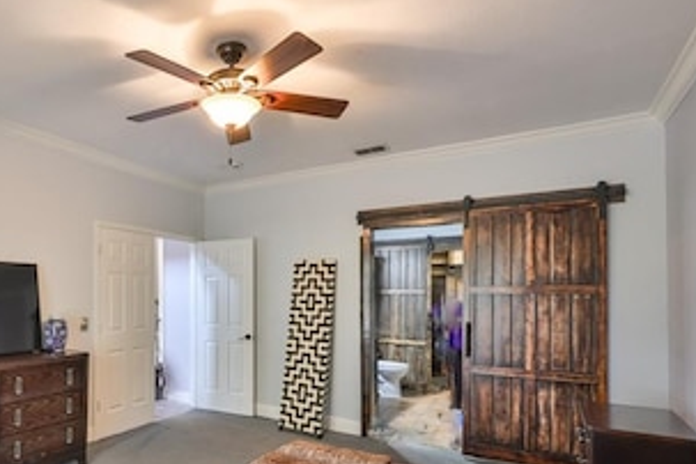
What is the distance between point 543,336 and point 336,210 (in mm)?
2084

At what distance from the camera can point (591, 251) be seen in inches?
174

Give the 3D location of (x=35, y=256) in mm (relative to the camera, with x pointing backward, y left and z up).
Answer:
(-3428, 2621, -187)

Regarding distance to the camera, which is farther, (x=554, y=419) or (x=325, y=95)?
(x=554, y=419)

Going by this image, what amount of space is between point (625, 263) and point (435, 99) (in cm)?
197

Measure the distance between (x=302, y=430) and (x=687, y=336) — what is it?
9.76 ft

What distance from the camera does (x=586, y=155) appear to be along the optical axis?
14.8ft

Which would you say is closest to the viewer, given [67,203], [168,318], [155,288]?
[67,203]

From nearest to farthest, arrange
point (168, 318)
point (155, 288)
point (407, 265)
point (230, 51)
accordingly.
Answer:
1. point (230, 51)
2. point (155, 288)
3. point (168, 318)
4. point (407, 265)

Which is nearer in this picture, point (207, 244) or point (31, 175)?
point (31, 175)

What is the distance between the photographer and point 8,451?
261 centimetres

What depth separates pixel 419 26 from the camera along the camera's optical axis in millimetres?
2700

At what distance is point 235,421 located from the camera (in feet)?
15.9

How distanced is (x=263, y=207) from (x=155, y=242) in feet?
4.18

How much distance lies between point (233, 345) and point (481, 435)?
253 cm

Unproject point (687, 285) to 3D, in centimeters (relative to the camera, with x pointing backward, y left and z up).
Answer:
(-367, -192, -38)

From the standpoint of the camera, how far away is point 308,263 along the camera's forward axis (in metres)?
5.12

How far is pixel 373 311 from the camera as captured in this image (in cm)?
493

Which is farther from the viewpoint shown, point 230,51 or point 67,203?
point 67,203

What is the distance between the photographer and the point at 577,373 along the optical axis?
4.33 m

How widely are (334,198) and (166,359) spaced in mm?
3108

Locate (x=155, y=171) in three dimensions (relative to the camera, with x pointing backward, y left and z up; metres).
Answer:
(-4.76, 2.08, 0.65)

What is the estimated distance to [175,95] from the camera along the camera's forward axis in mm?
3137
